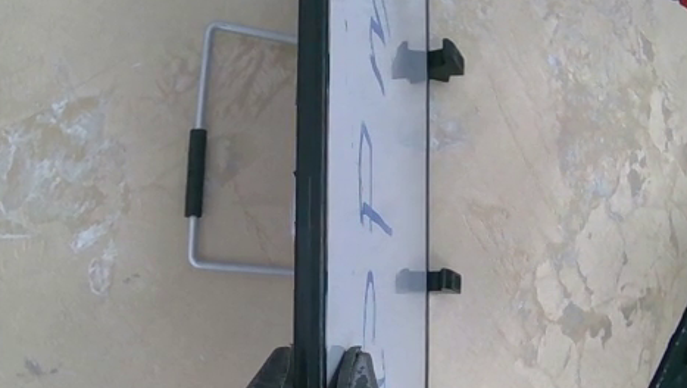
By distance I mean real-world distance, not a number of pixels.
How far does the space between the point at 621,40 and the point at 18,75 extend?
0.439m

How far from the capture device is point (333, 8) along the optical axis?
128mm

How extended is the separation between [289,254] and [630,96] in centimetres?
31.1

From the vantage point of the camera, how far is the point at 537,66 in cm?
48.6

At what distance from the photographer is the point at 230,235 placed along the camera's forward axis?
1.271 feet

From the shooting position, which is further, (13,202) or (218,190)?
(218,190)

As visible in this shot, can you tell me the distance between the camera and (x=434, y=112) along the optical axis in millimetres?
451

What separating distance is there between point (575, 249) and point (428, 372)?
152mm

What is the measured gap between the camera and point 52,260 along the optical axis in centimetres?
35.3

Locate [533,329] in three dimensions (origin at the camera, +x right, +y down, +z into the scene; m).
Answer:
(0.137, 0.098, 0.447)

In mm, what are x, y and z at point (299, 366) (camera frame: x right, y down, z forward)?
(-8, 31, 112)

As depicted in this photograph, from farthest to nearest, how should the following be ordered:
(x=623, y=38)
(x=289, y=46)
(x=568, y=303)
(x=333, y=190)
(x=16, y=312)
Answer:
(x=623, y=38) → (x=568, y=303) → (x=289, y=46) → (x=16, y=312) → (x=333, y=190)

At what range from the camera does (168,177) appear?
0.382 metres

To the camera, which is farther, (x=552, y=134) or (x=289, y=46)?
(x=552, y=134)

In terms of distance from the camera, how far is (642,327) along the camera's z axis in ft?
1.570

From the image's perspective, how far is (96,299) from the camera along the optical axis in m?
0.356

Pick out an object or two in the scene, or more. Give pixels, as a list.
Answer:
- wire stand [194,174]

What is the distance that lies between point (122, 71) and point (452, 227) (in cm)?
23.4
